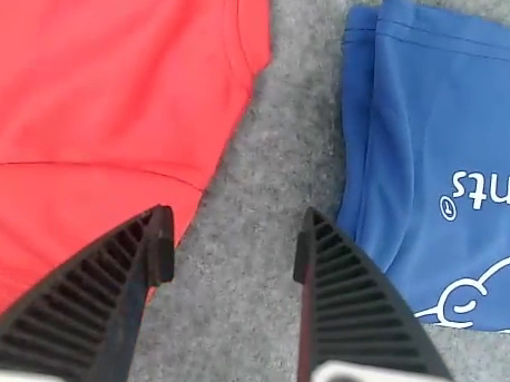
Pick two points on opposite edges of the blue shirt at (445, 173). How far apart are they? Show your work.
Actual size: about 16.3 cm
Edge pixels: (445, 10), (445, 325)
Size in the image = 325 - 10 = 315 px
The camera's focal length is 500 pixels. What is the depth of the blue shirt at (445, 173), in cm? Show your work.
Depth = focal length * actual size / size in the image = 500 * 16.3 / 315 = 25.9 cm
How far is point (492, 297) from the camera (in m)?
0.264
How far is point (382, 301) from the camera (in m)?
0.095
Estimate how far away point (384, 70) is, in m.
0.236
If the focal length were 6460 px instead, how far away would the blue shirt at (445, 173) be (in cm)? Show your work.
Depth = focal length * actual size / size in the image = 6460 * 16.3 / 315 = 334.3 cm
